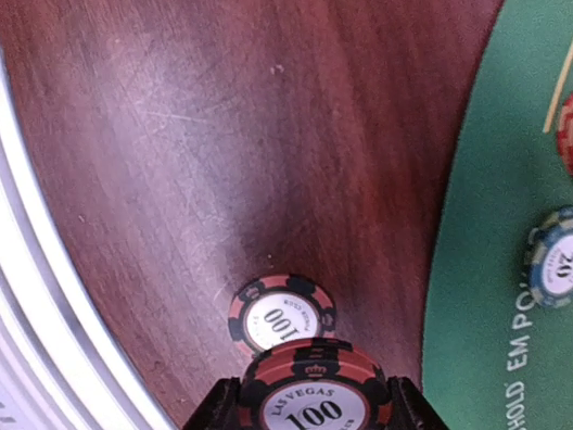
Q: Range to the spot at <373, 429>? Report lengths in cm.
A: 8.5
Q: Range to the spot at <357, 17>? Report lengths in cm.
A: 10.8
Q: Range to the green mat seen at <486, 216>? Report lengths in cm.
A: 12.2
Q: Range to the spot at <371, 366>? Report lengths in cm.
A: 8.2
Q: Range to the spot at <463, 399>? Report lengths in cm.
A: 14.4
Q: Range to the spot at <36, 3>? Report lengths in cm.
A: 10.4
